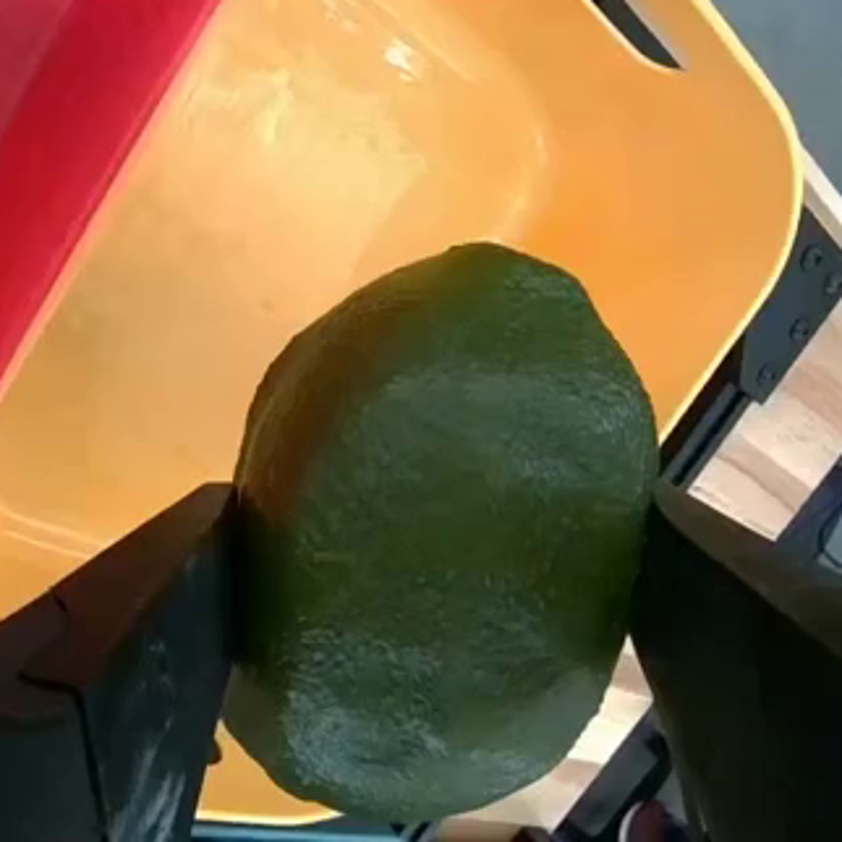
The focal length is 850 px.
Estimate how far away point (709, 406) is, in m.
0.316
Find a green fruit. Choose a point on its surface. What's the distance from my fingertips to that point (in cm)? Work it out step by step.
Where the fingertips would meet: pixel (430, 520), depth ≈ 10.9 cm
Green fruit: pixel (445, 477), depth ≈ 9.0 cm
Forward = object depth − fingertip depth = 9.0 − 10.9 = -1.9 cm
Right of the fingertips ≈ 0.0 cm
Down from the fingertips ≈ -0.8 cm
Distance = √(forward² + right² + down²) = √((-1.9)² + 0.0² + (-0.8)²) = 2.1 cm
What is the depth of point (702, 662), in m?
0.083
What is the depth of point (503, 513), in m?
0.091
